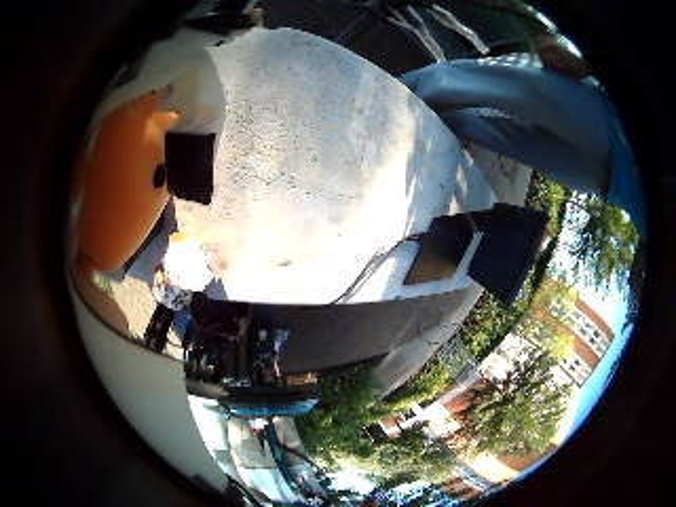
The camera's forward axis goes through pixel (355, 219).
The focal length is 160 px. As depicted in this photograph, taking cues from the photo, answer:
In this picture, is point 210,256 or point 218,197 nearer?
point 218,197

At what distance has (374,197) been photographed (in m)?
0.348

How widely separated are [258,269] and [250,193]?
15.7 cm

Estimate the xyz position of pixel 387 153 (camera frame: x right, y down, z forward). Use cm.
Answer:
(7.2, -17.6, 32.1)

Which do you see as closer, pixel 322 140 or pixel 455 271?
pixel 322 140

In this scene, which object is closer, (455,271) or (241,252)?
(241,252)

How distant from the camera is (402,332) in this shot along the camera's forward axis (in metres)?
1.806

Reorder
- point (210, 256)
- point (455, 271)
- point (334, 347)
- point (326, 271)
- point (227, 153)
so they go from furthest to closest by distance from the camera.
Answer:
point (334, 347) → point (455, 271) → point (326, 271) → point (210, 256) → point (227, 153)

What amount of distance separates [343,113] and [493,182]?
72.95 inches

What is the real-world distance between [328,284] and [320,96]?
1.336 feet

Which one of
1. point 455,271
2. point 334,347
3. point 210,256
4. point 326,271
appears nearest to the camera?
point 210,256

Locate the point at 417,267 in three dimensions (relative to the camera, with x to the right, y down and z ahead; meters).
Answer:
(0.206, 0.110, 0.501)

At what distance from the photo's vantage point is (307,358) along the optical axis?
126.7 centimetres

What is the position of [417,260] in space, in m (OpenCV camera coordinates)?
(0.199, 0.086, 0.487)

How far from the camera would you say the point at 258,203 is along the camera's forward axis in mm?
251

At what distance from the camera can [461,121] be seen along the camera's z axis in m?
0.484

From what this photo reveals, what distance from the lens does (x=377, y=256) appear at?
418mm

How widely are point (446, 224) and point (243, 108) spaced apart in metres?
0.599

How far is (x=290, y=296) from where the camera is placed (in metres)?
0.360

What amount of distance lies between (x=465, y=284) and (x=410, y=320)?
1.146 metres

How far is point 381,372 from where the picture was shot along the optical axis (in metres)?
2.279

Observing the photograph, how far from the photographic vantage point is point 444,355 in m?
3.294

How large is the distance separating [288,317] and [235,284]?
88.3 cm
